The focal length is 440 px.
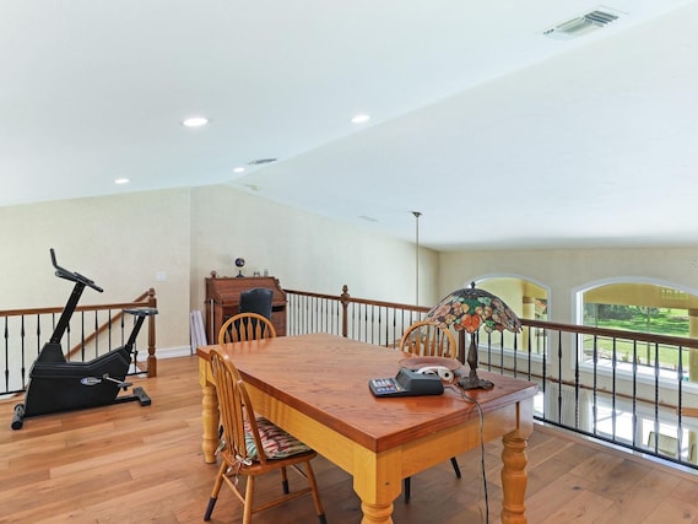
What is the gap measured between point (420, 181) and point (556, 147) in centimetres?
159

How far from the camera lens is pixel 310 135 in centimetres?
347

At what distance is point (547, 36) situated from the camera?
208cm

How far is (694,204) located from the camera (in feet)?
14.5

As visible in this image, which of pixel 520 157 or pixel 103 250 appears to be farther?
pixel 103 250

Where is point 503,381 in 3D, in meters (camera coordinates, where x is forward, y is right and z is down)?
(2.07, 0.73, 0.56)

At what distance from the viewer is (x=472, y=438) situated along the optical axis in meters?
1.76

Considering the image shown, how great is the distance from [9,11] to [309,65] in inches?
43.8

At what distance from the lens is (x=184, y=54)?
5.12 ft

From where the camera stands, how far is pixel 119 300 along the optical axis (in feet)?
18.3

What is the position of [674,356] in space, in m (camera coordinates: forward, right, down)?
(7.42, 5.52, 1.60)

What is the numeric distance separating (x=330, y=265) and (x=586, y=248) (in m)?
4.35

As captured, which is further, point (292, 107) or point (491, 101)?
point (491, 101)

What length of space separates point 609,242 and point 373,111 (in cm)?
513

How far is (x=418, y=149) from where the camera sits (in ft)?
13.6

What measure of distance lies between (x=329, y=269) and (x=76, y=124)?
6044mm

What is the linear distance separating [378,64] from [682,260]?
6.26m

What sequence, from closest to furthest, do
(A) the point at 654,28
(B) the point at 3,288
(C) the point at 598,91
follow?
(A) the point at 654,28
(C) the point at 598,91
(B) the point at 3,288

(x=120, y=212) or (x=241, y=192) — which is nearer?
(x=120, y=212)

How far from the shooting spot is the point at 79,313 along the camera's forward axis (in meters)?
5.42

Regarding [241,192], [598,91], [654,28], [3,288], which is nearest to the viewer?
[654,28]

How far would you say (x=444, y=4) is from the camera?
1.56 meters

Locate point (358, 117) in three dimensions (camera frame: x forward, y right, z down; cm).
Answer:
(310, 7, -103)
